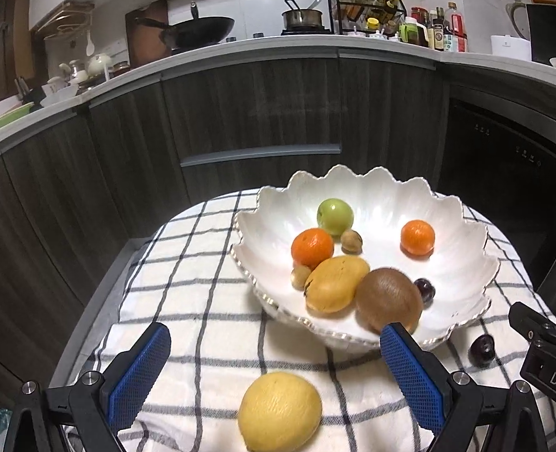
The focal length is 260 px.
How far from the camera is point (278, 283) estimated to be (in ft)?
0.851

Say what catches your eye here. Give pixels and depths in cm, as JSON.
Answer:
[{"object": "bowl", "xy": [279, 227], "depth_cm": 32.4}, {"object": "checked cloth", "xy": [203, 301], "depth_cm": 26.7}, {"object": "mango", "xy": [336, 283], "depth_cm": 22.0}, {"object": "orange", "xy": [312, 248], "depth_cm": 26.3}, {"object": "green apple", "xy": [334, 216], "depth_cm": 30.8}, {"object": "kiwi", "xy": [389, 299], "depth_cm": 18.9}]

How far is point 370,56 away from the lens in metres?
0.666

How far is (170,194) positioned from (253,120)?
450 mm

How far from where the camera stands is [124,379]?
0.059 metres

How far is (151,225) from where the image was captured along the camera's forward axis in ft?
3.514

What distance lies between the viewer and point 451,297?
0.706 feet

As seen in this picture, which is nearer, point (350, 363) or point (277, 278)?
point (350, 363)

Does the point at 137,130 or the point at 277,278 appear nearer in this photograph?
the point at 277,278

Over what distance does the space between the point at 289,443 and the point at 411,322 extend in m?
0.135

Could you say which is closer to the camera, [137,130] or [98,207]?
[137,130]

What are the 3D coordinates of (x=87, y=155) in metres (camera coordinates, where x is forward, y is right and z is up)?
(0.805, -0.769, 0.309)

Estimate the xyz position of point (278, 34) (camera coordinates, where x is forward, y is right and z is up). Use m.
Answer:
(1.068, 0.006, 1.001)

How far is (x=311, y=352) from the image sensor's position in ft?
0.689

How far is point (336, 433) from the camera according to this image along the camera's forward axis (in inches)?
5.60

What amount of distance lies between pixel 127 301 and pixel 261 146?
0.719m

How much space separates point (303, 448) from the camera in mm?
135

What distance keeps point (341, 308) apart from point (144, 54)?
1.575m
